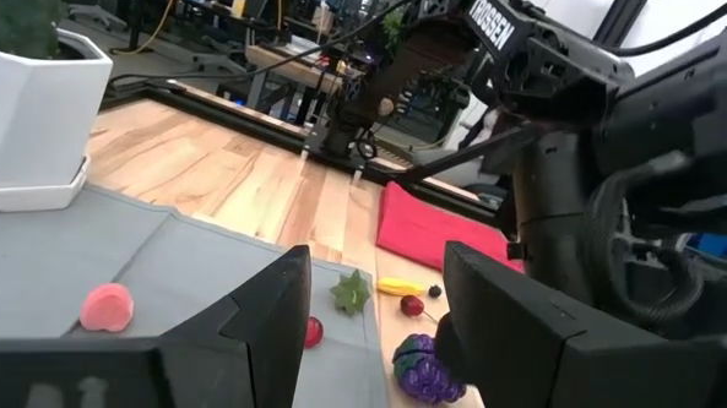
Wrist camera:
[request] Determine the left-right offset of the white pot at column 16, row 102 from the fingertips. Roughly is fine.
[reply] 25 cm to the left.
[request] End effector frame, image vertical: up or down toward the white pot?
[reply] Up.
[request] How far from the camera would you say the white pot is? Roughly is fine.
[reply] 29 cm.
